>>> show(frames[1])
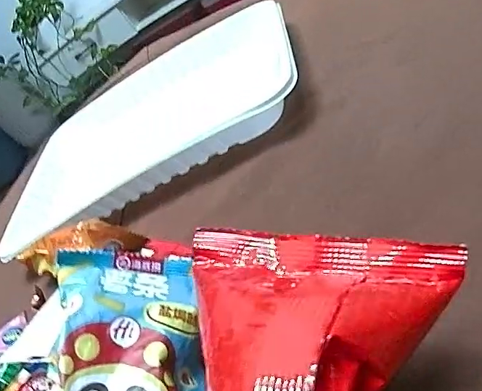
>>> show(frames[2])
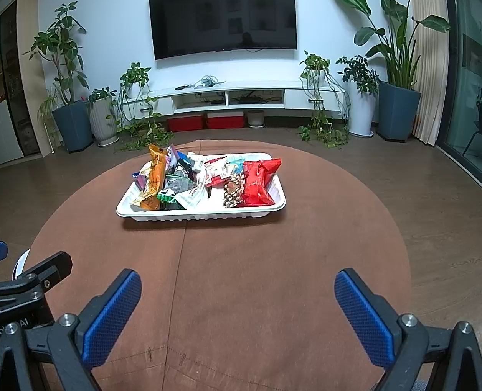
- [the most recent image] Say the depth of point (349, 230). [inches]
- It's about 13.1 inches away.
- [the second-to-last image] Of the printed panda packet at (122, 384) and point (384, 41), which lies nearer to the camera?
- The printed panda packet at (122, 384) is nearer.
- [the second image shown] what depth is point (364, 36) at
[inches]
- Around 50.7 inches.
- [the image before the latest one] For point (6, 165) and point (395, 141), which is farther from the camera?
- That would be point (6, 165).
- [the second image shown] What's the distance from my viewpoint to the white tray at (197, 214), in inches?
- 13.9 inches or so.
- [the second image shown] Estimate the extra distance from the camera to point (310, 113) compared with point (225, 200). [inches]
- Around 61.5 inches, I think.
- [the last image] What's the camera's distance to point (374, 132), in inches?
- 80.5 inches or so.
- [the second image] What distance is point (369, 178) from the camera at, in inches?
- About 54.8 inches from the camera.
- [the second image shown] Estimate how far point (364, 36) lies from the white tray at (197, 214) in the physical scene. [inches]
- Somewhere around 72.1 inches.
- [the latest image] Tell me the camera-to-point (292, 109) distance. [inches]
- The camera is 75.5 inches from point (292, 109).
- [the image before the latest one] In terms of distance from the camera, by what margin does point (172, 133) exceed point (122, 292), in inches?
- 7.3 inches more distance.
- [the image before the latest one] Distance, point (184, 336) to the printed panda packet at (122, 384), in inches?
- Somewhere around 1.3 inches.
